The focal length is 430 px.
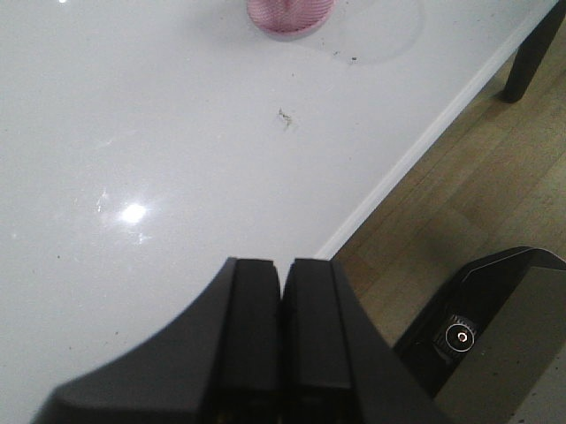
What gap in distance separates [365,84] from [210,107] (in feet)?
0.43

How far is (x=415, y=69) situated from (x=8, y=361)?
0.38 metres

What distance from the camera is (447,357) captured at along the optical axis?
80.9 cm

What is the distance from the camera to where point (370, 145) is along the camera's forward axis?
1.081ft

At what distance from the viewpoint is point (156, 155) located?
14.14 inches

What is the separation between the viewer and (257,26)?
0.38 meters

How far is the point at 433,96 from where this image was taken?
0.33 metres

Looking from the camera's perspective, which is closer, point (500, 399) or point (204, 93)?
point (204, 93)

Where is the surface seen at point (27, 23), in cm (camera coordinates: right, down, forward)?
(-25.6, -16.9, 43.7)

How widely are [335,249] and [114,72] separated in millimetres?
258

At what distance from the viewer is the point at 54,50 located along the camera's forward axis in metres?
0.42

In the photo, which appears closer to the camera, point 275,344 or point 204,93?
point 275,344

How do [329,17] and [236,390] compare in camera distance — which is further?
[329,17]

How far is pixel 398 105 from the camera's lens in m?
0.34

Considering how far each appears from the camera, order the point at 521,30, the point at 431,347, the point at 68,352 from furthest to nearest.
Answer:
the point at 431,347 → the point at 521,30 → the point at 68,352

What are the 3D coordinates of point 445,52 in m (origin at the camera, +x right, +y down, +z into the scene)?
(0.127, -0.111, 0.345)

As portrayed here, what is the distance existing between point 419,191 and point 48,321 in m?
0.93

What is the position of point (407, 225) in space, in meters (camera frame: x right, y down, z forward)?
(0.305, 0.082, 1.073)

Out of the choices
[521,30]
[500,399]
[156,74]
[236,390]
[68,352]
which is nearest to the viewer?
[236,390]

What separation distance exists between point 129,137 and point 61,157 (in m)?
0.06

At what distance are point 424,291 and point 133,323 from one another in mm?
832

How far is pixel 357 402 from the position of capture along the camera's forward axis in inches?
2.63

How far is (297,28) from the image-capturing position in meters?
0.37
